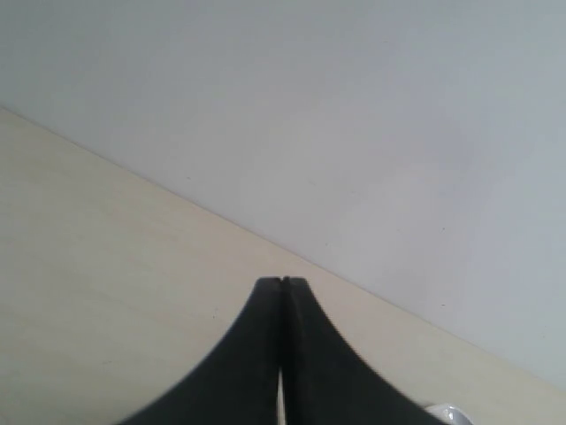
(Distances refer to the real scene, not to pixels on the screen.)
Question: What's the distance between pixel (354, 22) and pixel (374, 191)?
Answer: Around 25 cm.

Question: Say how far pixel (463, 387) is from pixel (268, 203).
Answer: Around 41 cm.

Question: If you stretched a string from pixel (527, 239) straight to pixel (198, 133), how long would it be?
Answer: Around 57 cm.

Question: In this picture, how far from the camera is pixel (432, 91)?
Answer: Around 62 cm.

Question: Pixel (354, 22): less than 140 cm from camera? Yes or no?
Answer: Yes.

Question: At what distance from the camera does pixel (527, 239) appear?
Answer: Around 74 cm.

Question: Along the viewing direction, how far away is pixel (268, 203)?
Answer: Around 69 cm.

